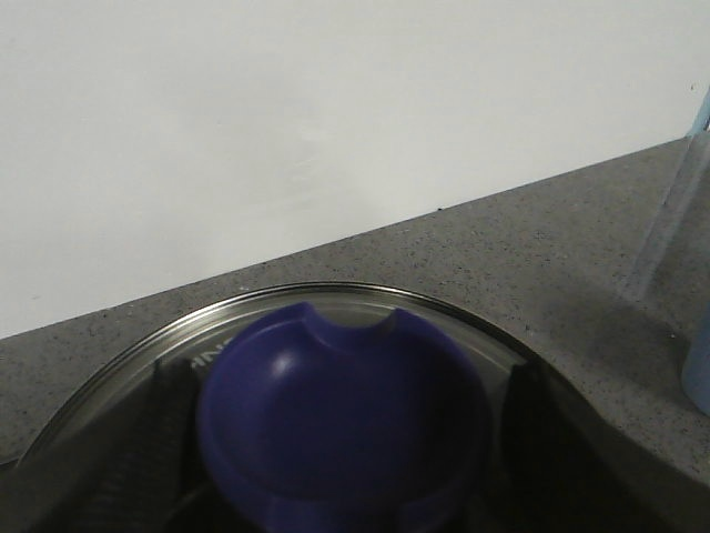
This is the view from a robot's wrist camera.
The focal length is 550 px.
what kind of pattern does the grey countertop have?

fine speckles

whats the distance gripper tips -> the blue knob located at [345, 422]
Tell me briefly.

Looks like 1.1 cm.

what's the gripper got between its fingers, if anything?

It looks to be holding a rounded dark blue object with a notch in the top.

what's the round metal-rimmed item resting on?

It's resting on the grey surface in front of the white wall.

